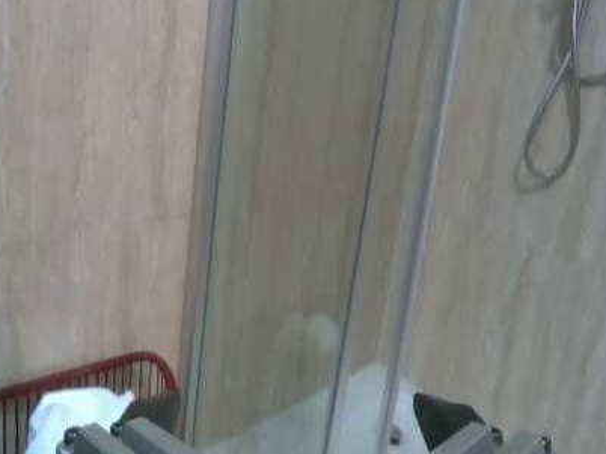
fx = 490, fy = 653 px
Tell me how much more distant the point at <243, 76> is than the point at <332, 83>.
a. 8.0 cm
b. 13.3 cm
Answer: b
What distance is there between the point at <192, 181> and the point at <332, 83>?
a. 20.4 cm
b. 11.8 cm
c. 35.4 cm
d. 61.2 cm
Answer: c
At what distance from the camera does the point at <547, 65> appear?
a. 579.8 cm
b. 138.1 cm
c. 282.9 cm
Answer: b
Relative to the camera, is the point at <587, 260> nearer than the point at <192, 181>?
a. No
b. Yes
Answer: a
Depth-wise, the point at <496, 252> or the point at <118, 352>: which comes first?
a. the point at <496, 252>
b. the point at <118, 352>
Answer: b
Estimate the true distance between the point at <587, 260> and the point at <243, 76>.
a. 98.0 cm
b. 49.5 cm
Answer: a
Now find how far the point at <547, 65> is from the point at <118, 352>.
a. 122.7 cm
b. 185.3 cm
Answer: a
